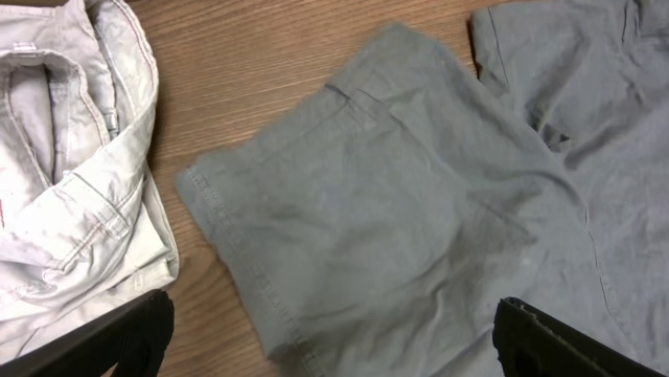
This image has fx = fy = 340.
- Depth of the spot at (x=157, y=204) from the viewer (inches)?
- The z-distance from the camera to the spot at (x=157, y=204) is 11.5 inches.
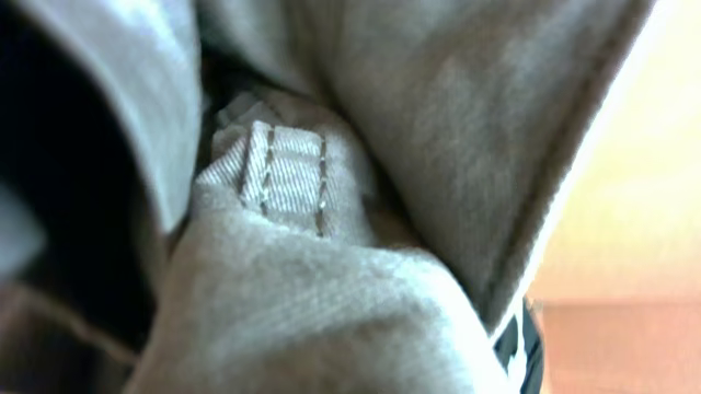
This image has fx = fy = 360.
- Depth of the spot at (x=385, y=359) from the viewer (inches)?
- The z-distance from the camera to the spot at (x=385, y=359) is 2.5 inches.
